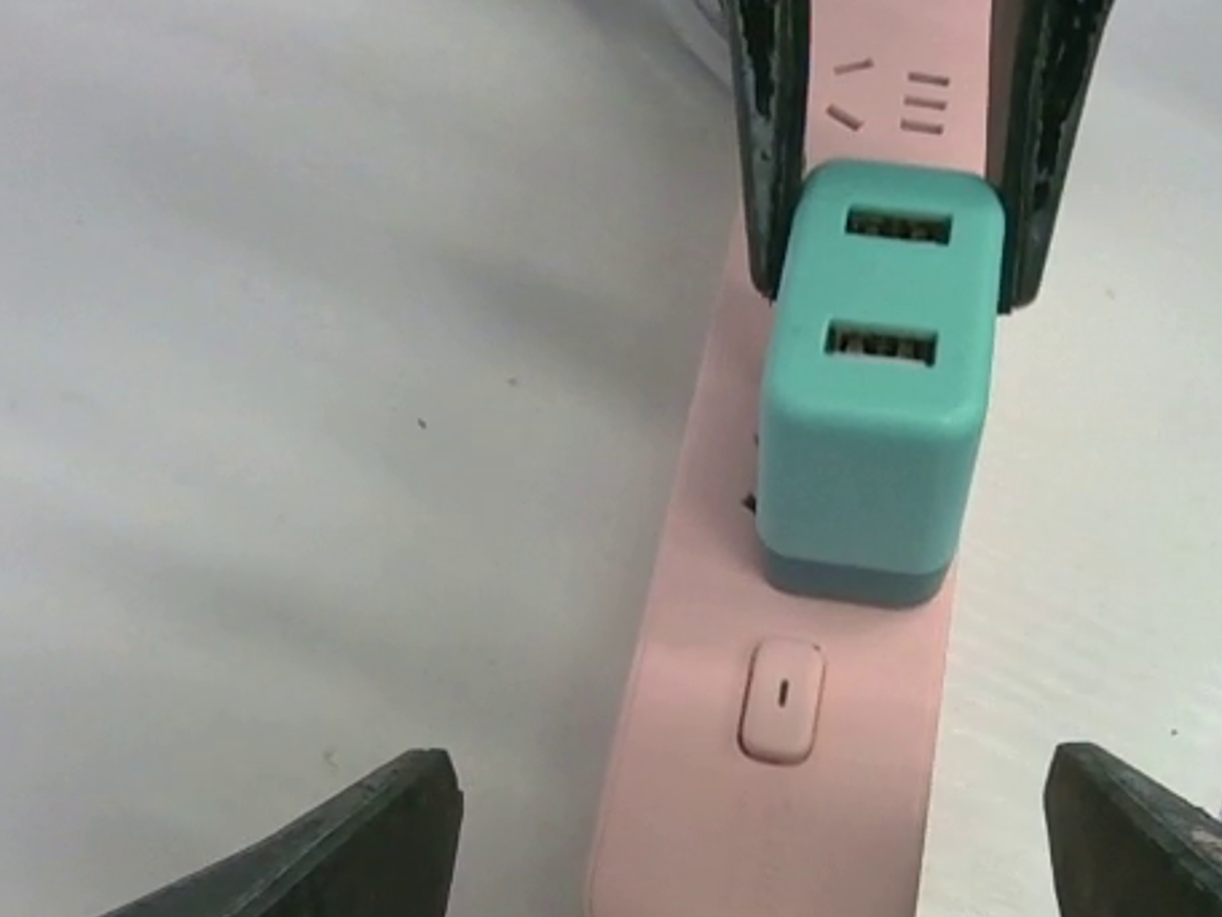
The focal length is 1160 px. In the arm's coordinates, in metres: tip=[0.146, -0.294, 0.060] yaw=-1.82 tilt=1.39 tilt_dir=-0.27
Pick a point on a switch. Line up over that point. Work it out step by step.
Switch: pixel (783, 703)
Spot straight below the gripper: (752, 774)
Error right in the image ≈ 0.004 m
Error up in the image ≈ 0.008 m
Image right, in the arm's axes = (cos(yaw), sin(yaw)) = (cos(-1.82), sin(-1.82)) = (-0.247, -0.969)
Image up, in the arm's axes = (-sin(yaw), cos(yaw)) = (0.969, -0.247)
Move = error right × image right + error up × image up = 0.004 × (-0.247, -0.969) + 0.008 × (0.969, -0.247) = (0.007, -0.006) m
Goal = tip + move = (0.146, -0.294) + (0.007, -0.006) = (0.153, -0.300) m
Distance to move = √(0.007² + (-0.006)²) = 0.009 m
Lined up to begin with (within 0.02 m)? 0.009 < 0.02, so yes
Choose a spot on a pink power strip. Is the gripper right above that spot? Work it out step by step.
Pink power strip: pixel (767, 837)
Spot straight below the gripper: (752, 774)
Error right in the image ≈ 0.003 m
Error up in the image ≈ -0.008 m
Image right, in the arm's axes = (cos(yaw), sin(yaw)) = (cos(-1.82), sin(-1.82)) = (-0.247, -0.969)
Image up, in the arm's axes = (-sin(yaw), cos(yaw)) = (0.969, -0.247)
Move = error right × image right + error up × image up = 0.003 × (-0.247, -0.969) + (-0.008) × (0.969, -0.247) = (-0.008, -0.001) m
Goal = tip + move = (0.146, -0.294) + (-0.008, -0.001) = (0.138, -0.295) m
Distance to move = √((-0.008)² + (-0.001)²) = 0.008 m
Lined up (within 0.02 m)? 0.008 < 0.02, so yes
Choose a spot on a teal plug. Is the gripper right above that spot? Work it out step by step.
Teal plug: pixel (866, 382)
Spot straight below the gripper: (752, 774)
Error right in the image ≈ 0.009 m
Error up in the image ≈ 0.030 m
Image right, in the arm's axes = (cos(yaw), sin(yaw)) = (cos(-1.82), sin(-1.82)) = (-0.247, -0.969)
Image up, in the arm's axes = (-sin(yaw), cos(yaw)) = (0.969, -0.247)
Move = error right × image right + error up × image up = 0.009 × (-0.247, -0.969) + 0.030 × (0.969, -0.247) = (0.027, -0.016) m
Goal = tip + move = (0.146, -0.294) + (0.027, -0.016) = (0.173, -0.310) m
Distance to move = √(0.027² + (-0.016)²) = 0.031 m
Lined up (within 0.02 m)? 0.031 ≥ 0.02, so no
